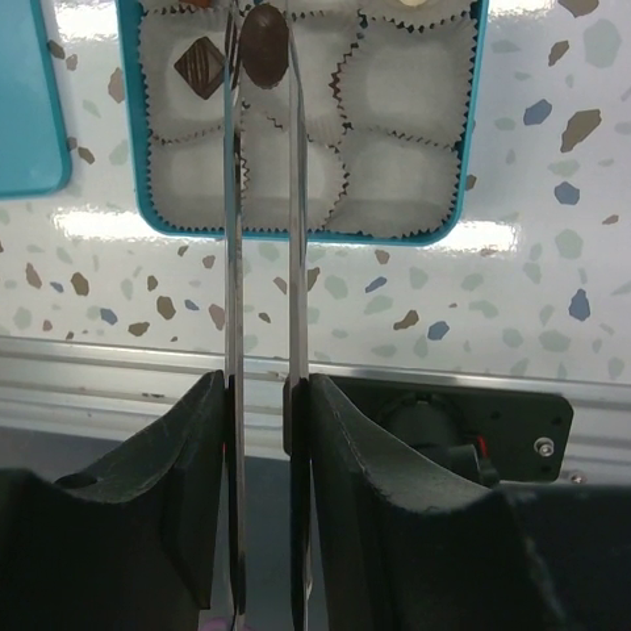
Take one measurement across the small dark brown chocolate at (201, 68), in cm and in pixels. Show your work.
True size ~ 2.6 cm
Endpoints: (187, 83), (219, 51)
Size in pixels = sqrt((219 - 187)**2 + (83 - 51)**2) = 45 px
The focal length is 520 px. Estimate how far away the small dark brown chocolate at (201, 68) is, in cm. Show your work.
Distance = focal length * true size / size in pixels = 520 * 2.6 / 45 = 30.0 cm
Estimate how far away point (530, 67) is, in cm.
28.6
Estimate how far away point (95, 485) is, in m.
0.069
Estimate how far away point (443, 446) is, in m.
0.295
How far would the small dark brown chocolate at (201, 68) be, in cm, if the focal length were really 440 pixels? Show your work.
Distance = focal length * true size / size in pixels = 440 * 2.6 / 45 = 25.4 cm
